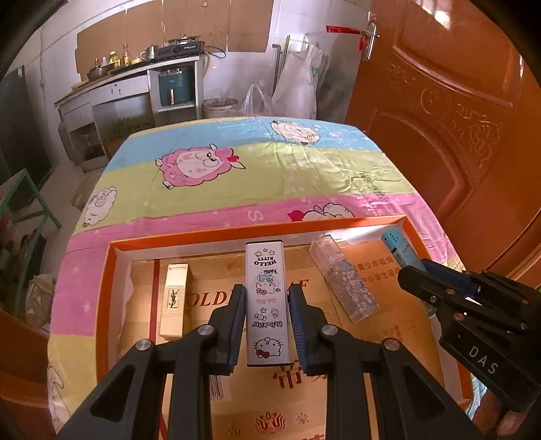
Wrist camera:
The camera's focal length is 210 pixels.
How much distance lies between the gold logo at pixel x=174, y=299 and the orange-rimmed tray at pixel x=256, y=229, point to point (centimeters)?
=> 8.5
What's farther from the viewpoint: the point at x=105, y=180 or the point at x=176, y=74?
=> point at x=176, y=74
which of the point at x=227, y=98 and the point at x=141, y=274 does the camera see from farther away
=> point at x=227, y=98
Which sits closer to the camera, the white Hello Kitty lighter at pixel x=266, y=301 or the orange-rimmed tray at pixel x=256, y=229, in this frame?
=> white Hello Kitty lighter
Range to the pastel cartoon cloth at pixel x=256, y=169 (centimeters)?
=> 26.9
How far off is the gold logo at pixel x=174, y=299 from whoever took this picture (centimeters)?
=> 13.4
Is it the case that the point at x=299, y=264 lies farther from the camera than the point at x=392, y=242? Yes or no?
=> Yes
